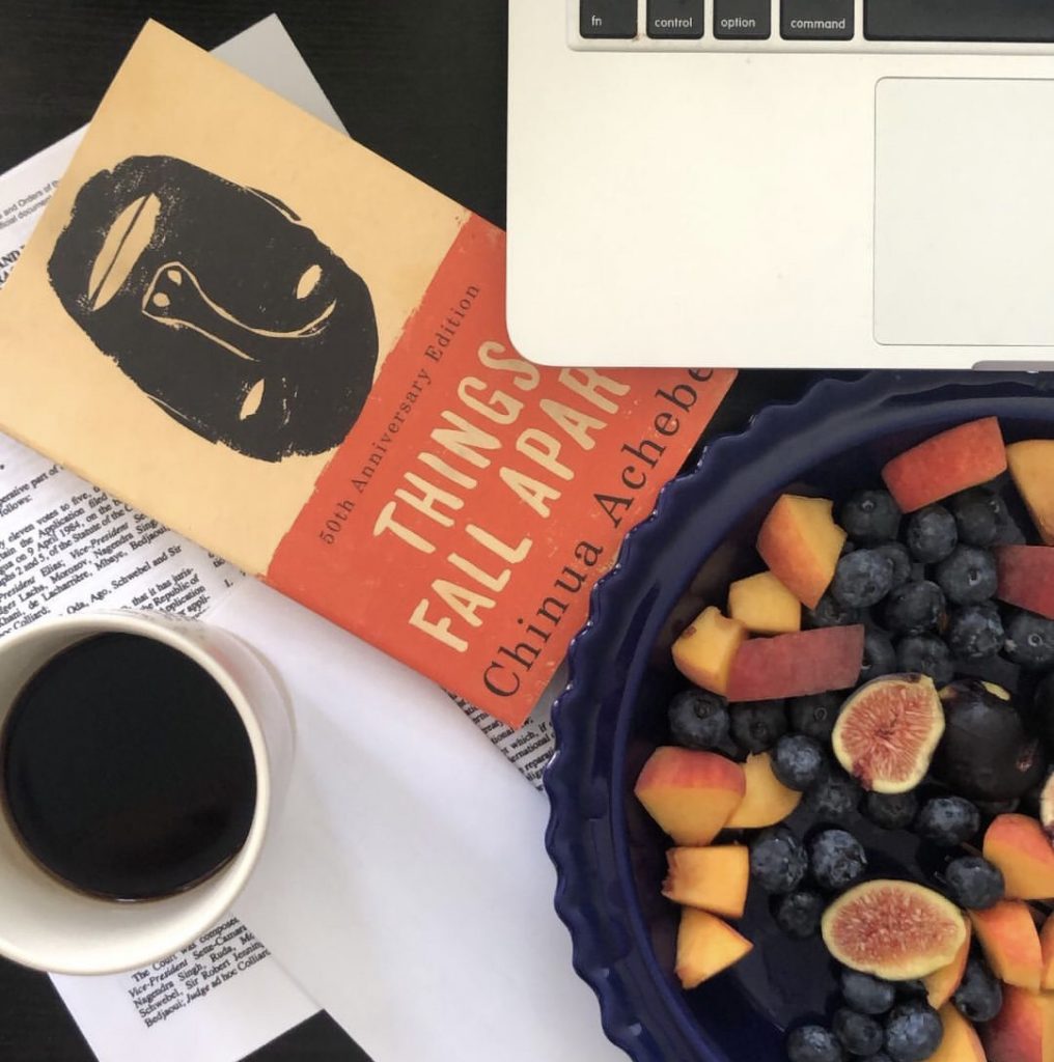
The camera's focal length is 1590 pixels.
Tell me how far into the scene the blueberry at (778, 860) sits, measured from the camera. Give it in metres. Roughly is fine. 0.45 m
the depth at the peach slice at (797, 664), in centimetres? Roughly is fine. 45 cm
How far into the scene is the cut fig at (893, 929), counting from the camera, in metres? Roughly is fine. 0.45 m
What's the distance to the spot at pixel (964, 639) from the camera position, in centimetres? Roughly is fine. 45 cm
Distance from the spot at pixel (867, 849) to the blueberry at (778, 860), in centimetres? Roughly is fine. 4 cm
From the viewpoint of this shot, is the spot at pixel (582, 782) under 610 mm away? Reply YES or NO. YES
